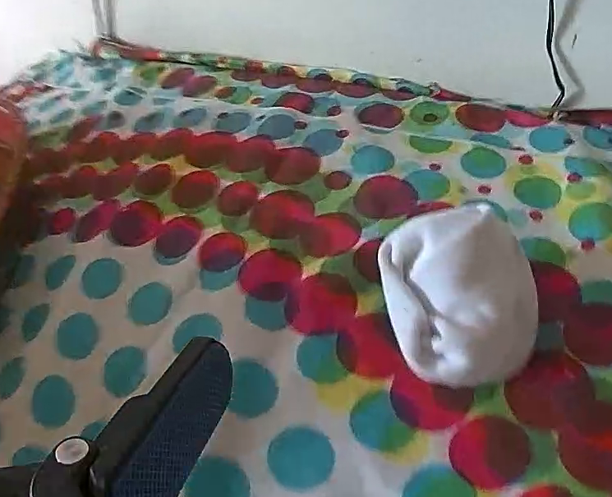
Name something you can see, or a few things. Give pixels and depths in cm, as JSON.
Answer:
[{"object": "rolled white sock", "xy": [459, 304], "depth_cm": 15.5}]

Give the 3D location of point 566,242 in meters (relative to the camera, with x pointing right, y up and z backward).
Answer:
(0.116, 0.001, -0.206)

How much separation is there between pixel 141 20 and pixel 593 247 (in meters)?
0.400

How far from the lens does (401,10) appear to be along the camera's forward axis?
0.279 metres

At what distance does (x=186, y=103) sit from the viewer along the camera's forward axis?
351 mm

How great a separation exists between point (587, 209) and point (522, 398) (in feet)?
0.343

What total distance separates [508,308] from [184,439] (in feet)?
0.357

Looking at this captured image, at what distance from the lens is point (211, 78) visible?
1.212 feet

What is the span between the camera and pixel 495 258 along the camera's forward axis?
0.516 feet

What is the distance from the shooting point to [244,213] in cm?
26.0

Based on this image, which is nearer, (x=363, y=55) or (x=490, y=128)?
(x=490, y=128)

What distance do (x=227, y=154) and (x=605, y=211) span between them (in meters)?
0.212

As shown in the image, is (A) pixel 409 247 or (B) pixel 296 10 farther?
(B) pixel 296 10

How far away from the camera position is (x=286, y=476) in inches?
6.56

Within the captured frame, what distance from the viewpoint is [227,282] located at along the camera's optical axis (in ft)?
0.756

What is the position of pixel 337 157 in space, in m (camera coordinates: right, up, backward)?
(0.017, 0.050, -0.276)

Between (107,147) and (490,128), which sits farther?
(107,147)

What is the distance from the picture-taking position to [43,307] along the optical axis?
0.793 ft
